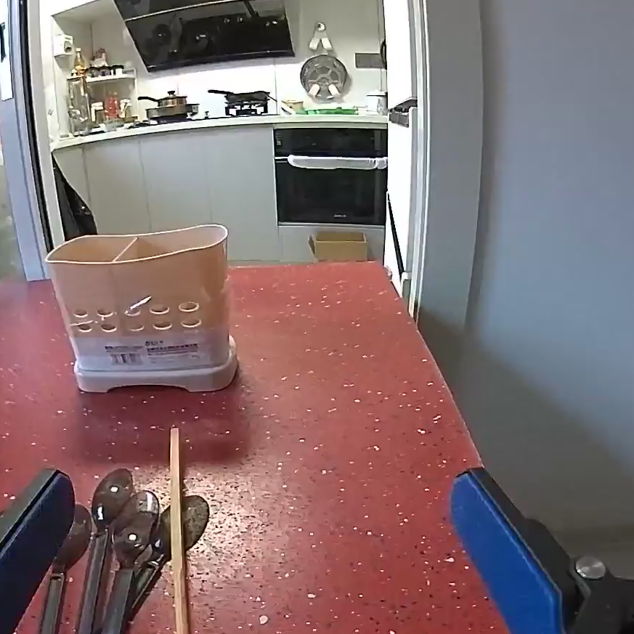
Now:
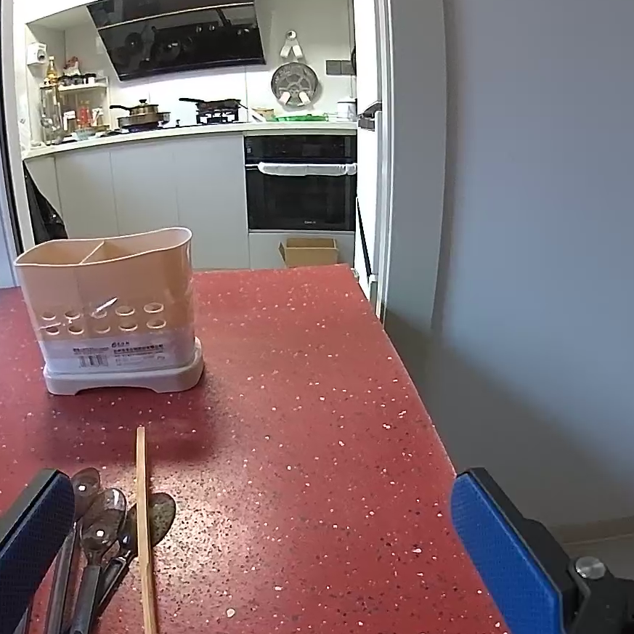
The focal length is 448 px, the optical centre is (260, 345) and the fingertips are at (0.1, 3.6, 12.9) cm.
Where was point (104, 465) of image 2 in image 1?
[136, 466]
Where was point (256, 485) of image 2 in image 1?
[291, 489]
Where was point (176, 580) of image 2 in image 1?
[209, 585]
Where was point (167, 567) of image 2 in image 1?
[201, 572]
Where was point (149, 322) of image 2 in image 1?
[183, 321]
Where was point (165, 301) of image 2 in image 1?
[201, 299]
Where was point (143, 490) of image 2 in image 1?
[176, 492]
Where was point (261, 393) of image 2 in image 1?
[296, 393]
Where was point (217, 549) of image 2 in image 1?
[251, 554]
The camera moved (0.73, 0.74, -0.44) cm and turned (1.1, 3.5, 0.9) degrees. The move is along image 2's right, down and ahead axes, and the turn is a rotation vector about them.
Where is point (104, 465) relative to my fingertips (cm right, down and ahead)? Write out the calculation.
Same point in image 1: (136, 466)
Lens distortion: too large to triangulate
Estimated depth ≈ 31.1 cm
Right of the camera ≈ -11.7 cm
Down from the camera ≈ 8.9 cm
From the fingertips = (right, down, depth) - fingertips = (-11.7, 8.9, 31.1) - (0.1, 3.6, 12.9) = (-11.8, 5.3, 18.2) cm
Between the fingers? no
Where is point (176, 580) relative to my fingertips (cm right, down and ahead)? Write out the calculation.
Same point in image 1: (209, 585)
Lens distortion: large, but it mostly cancels out here
Corrected for the turn = (209, 585) rotated by (-1.1, -3.5, -0.9) degrees = (184, 599)
Parallax in y = 599 - 580 = 19 px
Pixels from centre = 599 - 345 = 254 px
Depth = (focal length * move down - pixels from centre * move ahead) / parallax = (448 * 0.74 - 254 * (-0.44)) / 19 = (331.52 - (-111.76)) / 19 = 443.28 / 19 = 23.3 cm
Right of the camera ≈ -5.0 cm
Down from the camera ≈ 13.7 cm
From the fingertips = (right, down, depth) - fingertips = (-5.0, 13.7, 23.3) - (0.1, 3.6, 12.9) = (-5.1, 10.1, 10.4) cm
Between the fingers? no
